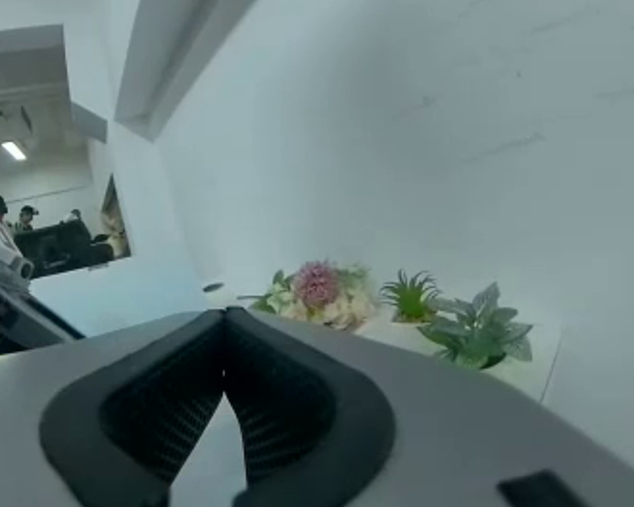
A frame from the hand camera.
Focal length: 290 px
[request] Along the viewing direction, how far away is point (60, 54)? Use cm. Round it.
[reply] 179
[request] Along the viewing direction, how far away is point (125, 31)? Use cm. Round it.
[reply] 52
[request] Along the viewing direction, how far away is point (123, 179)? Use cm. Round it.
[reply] 105
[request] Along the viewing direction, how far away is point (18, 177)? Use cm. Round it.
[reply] 354
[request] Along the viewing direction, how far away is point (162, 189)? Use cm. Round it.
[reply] 115
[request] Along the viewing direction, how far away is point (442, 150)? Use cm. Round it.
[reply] 32
